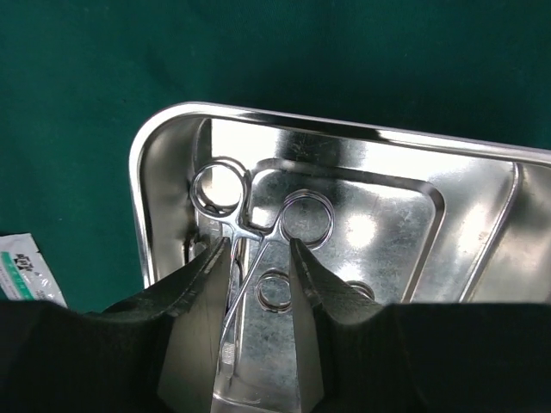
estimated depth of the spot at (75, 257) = 20.6 cm.
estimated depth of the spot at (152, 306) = 7.5 cm.
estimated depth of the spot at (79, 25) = 14.1 cm.
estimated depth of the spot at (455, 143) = 9.5 cm.
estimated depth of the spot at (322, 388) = 6.4 cm.
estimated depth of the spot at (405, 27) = 12.1 cm.
